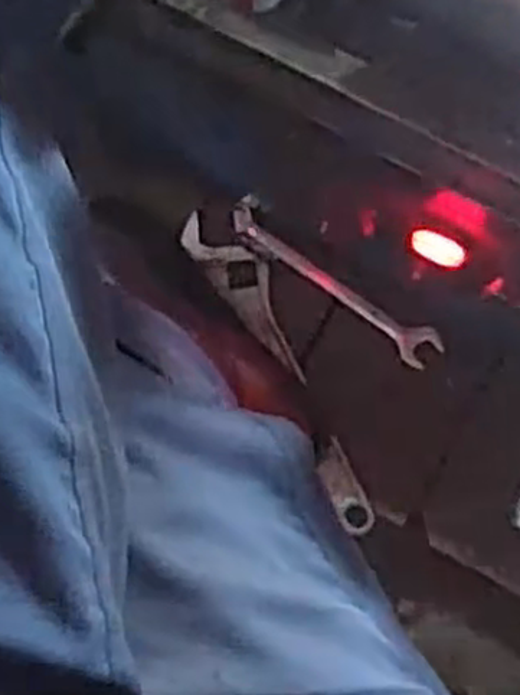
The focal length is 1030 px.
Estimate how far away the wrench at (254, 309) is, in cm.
84.3
